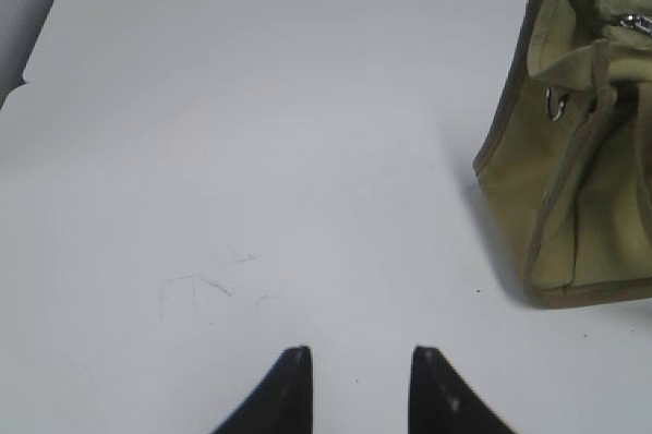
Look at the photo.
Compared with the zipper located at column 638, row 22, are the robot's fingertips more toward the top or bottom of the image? bottom
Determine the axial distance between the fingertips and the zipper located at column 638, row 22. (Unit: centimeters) around 25.7 centimeters
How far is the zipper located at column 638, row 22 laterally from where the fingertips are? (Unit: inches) 6.8 inches to the right
